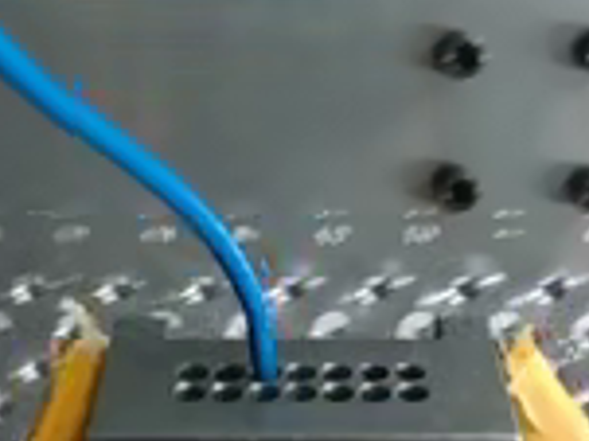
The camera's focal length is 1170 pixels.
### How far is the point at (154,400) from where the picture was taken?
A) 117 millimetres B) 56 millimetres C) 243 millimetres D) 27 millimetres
A

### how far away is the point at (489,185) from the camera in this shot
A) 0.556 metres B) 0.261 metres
B

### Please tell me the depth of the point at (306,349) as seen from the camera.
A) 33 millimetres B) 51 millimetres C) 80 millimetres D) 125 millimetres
D

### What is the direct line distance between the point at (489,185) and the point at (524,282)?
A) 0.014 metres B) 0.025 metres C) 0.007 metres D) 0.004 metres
B

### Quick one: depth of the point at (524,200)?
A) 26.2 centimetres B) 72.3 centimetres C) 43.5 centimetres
A

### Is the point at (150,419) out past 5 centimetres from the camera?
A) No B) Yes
B

